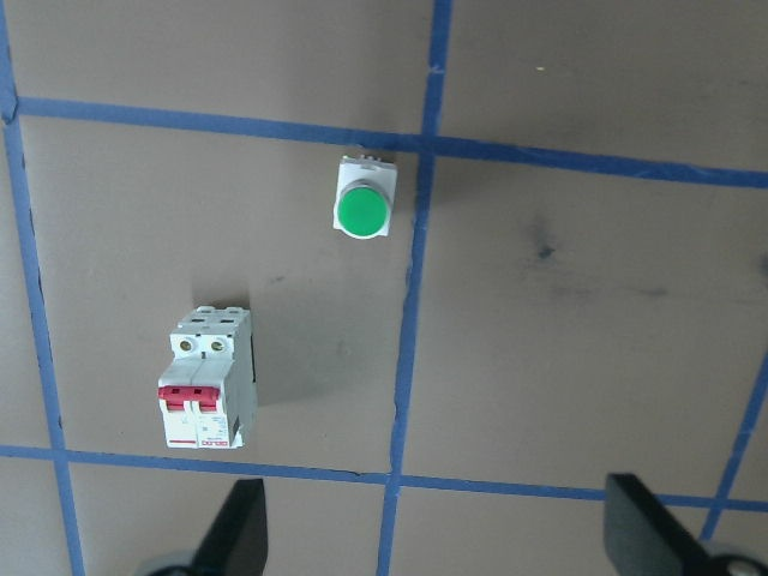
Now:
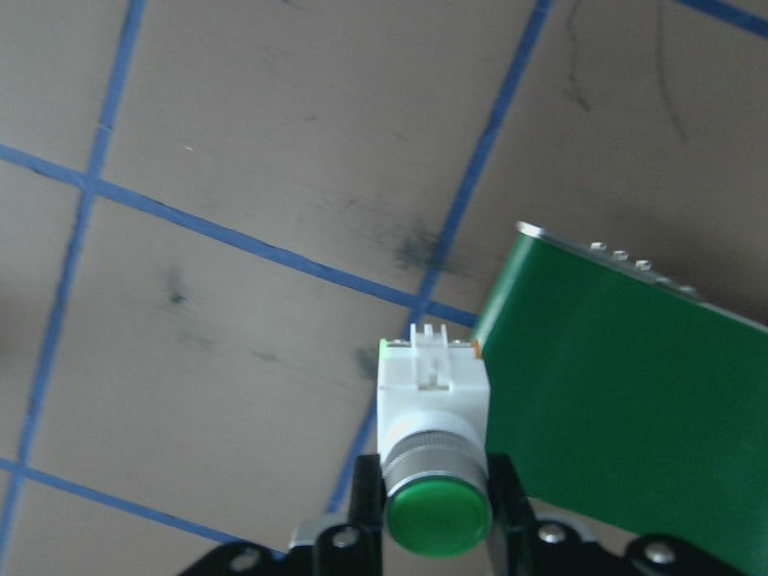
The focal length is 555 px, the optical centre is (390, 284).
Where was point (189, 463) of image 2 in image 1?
[575, 429]
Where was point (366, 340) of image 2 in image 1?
out of view
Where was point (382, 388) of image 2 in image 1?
out of view
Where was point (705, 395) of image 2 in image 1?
out of view
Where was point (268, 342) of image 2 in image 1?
[655, 274]
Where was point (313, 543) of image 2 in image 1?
on the gripper
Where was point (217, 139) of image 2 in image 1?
[576, 50]
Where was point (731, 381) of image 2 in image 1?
out of view
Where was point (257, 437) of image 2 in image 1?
[650, 382]
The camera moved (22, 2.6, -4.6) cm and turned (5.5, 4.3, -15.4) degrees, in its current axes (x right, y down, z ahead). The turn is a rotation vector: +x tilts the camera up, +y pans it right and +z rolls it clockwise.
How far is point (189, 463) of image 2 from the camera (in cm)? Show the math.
Match in image 1: (575, 429)
Lens distortion: small
Without the rotation = (575, 429) rotated by (-5.5, -4.3, 15.4) degrees = (483, 523)
Parallax in x = 483 − 189 = 294 px
Pixels from centre = 483 − 390 = 93 px
Depth = (focal length × move right − pixels from centre × move ahead) / parallax = (555 × 22 − 93 × (-4.6)) / 294 = (12210 − (-427.8)) / 294 = 12637.8 / 294 = 43.0 cm
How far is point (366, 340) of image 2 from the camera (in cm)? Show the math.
Match in image 1: out of view, so can't triangulate
Estimated depth ≈ 40.0 cm
